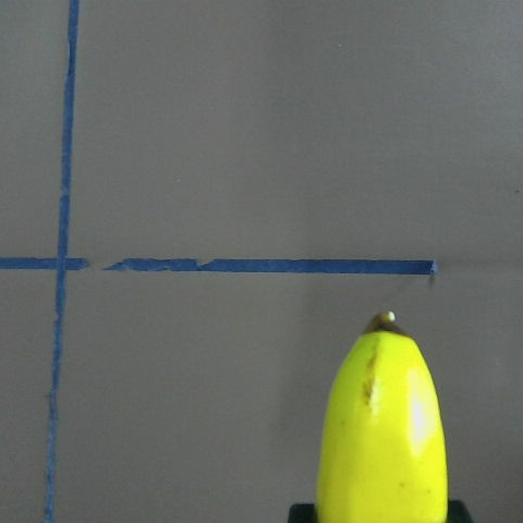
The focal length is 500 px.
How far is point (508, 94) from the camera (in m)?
0.349
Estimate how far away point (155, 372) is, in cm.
39.8
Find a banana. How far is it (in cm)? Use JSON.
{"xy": [381, 469], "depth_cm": 13.0}
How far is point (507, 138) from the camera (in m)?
0.347
